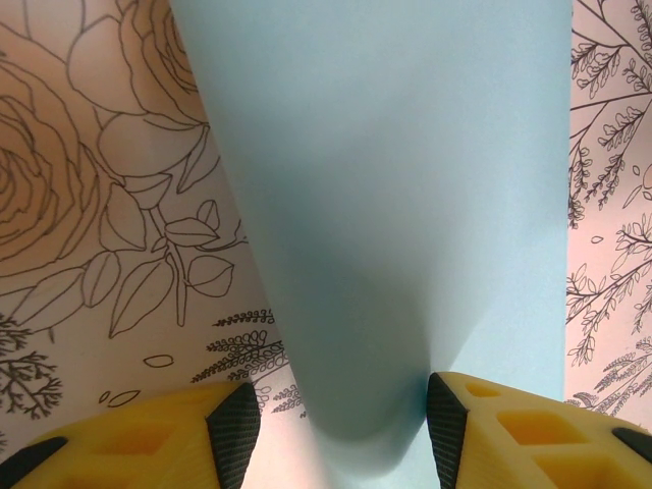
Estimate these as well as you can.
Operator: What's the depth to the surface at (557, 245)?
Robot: 0.118 meters
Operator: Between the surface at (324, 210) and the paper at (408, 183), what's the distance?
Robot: 0.021 meters
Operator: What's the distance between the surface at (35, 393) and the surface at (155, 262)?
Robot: 0.033 meters
